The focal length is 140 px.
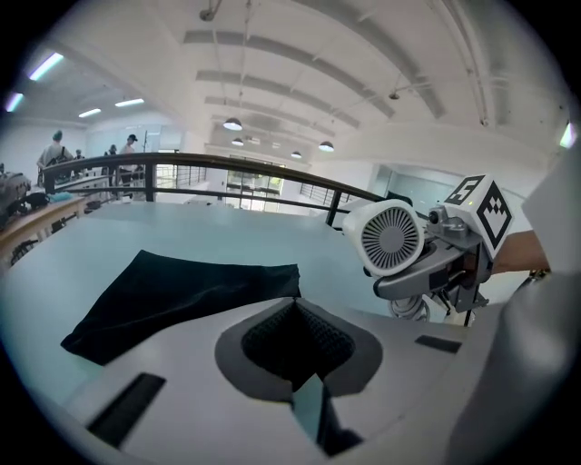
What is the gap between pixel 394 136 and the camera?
326.4 centimetres

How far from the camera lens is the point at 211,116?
179.33 inches

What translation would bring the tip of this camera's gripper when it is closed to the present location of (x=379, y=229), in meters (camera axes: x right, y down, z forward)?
(0.074, -0.054, 0.007)

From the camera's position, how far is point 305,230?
0.634m

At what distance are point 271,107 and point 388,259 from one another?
6.251 m

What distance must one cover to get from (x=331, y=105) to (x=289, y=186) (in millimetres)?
4317

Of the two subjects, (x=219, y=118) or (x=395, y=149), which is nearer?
(x=395, y=149)

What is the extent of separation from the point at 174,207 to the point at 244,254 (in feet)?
1.651

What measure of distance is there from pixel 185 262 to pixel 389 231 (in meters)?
0.342

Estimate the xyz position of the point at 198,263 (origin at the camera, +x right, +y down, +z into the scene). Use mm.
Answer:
(-194, 69, 245)

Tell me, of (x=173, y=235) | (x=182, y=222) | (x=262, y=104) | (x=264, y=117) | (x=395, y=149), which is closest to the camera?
(x=173, y=235)

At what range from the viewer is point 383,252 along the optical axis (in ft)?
0.390

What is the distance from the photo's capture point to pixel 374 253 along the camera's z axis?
0.122 m

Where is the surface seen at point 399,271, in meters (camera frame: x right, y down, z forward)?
(0.105, 0.040, 0.112)

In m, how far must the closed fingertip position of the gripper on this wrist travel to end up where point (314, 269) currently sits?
0.266

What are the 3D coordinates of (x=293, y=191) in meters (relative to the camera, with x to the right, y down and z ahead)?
(0.042, -2.100, 7.212)

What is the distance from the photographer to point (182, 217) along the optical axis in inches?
18.19

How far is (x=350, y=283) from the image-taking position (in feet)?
1.081

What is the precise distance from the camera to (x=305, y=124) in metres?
4.899

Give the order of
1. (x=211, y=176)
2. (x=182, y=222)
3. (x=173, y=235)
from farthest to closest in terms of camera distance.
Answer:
1. (x=211, y=176)
2. (x=182, y=222)
3. (x=173, y=235)

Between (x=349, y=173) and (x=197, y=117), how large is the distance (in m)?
6.555

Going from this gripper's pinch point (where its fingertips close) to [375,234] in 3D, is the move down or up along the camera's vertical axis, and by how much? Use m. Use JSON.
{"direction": "up", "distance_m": 0.049}

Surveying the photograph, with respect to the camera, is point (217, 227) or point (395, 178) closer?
point (217, 227)

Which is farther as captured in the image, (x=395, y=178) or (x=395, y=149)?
(x=395, y=178)

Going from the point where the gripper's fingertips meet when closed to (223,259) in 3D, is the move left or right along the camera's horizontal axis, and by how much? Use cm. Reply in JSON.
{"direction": "left", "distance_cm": 17.8}

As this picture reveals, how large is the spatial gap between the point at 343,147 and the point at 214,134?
19.390 feet

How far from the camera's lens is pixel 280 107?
4114 mm
